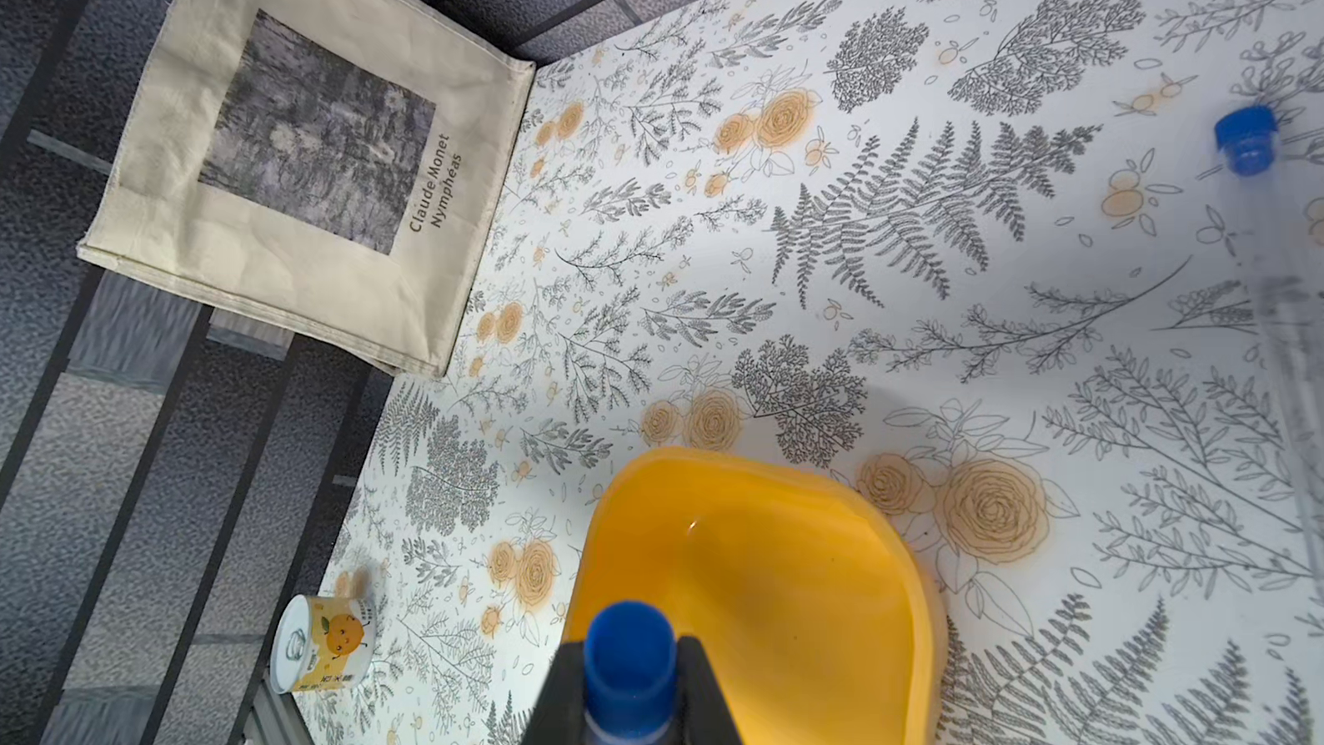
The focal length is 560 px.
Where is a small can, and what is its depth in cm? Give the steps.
Position in the image: (322, 648)
Edge pixels: (272, 644), (371, 646)
Apparent size = √((371 − 272)² + (646 − 644)²) = 99 px
Real size ≈ 9.0 cm
Distance = focal length × real size ÷ apparent size = 560 × 9.0 ÷ 99 = 50.9 cm
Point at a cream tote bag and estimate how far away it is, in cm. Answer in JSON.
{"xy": [316, 148], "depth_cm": 53.4}
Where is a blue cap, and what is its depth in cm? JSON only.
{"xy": [1244, 133], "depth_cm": 20.0}
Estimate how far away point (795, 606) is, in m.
0.268
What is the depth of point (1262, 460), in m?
0.185
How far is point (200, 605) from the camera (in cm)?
61.7
